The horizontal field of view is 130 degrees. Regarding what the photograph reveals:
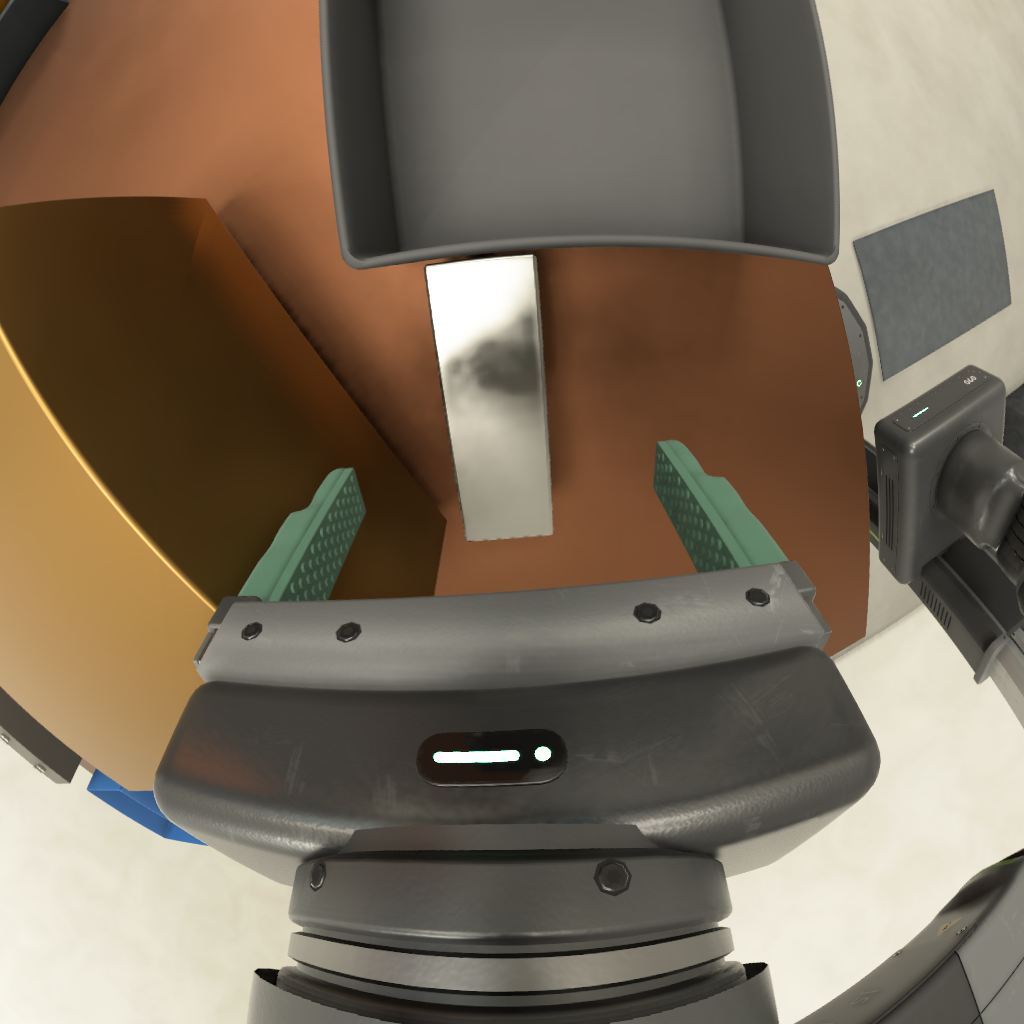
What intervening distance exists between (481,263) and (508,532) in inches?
5.59

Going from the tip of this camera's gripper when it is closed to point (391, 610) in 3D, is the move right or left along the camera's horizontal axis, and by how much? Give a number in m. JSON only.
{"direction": "left", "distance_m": 0.019}

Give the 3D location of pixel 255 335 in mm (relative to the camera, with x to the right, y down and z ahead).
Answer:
(-118, -81, 174)

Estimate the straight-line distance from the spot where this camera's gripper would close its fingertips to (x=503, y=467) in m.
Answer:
0.067

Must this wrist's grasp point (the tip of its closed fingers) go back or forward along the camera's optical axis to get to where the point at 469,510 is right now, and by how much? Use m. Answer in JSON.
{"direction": "forward", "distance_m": 0.080}

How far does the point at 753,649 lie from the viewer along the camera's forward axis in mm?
61

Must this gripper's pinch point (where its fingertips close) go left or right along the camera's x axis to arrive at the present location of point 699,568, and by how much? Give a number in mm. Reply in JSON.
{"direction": "right", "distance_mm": 57}

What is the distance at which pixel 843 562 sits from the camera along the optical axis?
34.1 cm

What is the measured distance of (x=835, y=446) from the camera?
0.912 feet

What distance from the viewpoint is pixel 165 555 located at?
9.7 centimetres

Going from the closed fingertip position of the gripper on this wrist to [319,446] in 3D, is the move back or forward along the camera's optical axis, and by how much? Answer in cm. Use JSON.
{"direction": "forward", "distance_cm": 2.6}

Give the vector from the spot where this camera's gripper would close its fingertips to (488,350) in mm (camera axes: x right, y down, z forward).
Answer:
(-8, -61, 34)

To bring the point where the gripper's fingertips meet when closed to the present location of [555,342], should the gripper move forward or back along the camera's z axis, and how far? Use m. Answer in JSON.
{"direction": "forward", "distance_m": 0.080}

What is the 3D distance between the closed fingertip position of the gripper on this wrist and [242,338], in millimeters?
132

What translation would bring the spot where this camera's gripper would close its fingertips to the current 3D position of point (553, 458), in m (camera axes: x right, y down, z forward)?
(0.029, -0.021, 0.120)

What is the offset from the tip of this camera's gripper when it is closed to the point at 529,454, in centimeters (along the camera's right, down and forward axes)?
(1.1, -1.6, 6.3)

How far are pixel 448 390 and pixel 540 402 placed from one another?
0.044 m

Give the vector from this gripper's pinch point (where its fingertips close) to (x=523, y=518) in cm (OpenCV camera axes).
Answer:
(0.9, 1.7, 8.4)

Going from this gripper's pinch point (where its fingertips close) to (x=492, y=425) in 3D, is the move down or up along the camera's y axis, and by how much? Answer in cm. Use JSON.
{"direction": "up", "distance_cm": 2.9}

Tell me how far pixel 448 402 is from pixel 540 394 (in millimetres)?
44
